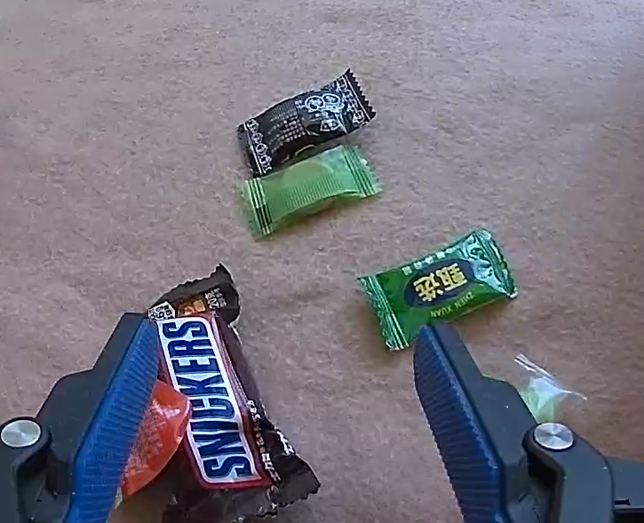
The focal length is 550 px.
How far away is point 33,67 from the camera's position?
25.5 centimetres

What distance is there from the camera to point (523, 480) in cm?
7.4

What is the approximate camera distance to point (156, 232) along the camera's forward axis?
0.648ft

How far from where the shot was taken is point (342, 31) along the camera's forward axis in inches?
9.22

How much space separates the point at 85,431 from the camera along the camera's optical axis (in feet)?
0.254

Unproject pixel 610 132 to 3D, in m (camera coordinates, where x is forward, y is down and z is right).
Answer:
(0.189, -0.047, 0.114)

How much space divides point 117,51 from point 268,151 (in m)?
0.115

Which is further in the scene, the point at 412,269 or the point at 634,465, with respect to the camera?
the point at 412,269

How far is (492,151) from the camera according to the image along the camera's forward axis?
193 mm

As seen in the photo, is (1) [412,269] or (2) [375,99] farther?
(2) [375,99]

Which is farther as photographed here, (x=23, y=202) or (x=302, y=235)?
(x=23, y=202)

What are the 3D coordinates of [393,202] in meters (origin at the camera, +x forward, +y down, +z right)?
(0.189, -0.020, 0.025)

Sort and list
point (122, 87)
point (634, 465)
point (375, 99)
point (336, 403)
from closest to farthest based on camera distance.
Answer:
point (634, 465), point (336, 403), point (375, 99), point (122, 87)

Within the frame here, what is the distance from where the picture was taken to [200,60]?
0.237m

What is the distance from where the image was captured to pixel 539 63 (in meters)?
0.209

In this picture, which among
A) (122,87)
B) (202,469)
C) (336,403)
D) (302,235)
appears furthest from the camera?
(122,87)

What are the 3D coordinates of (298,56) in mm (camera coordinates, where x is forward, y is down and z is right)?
(229, -90, -10)

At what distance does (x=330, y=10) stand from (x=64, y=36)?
0.151 metres

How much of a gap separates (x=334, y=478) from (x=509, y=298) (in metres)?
0.076

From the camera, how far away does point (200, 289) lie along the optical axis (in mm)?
175

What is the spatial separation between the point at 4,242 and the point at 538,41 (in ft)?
0.811

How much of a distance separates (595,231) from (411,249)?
2.58 inches

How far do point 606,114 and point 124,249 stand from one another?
19.6 centimetres
